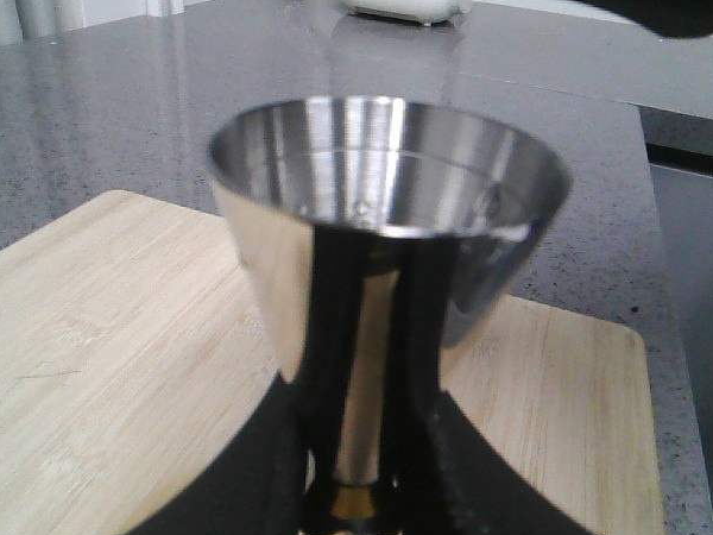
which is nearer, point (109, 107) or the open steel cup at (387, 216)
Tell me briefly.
The open steel cup at (387, 216), it seems.

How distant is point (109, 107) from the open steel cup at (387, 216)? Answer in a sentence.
They're about 17.0 inches apart.

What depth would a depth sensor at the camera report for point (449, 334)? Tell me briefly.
Maybe 2.9 inches.

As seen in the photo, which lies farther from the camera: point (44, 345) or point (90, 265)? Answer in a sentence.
It's point (90, 265).

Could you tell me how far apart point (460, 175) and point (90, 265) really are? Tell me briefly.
Estimated: 8.1 inches.

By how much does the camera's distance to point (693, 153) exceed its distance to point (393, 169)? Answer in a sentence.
That's about 19.4 inches.

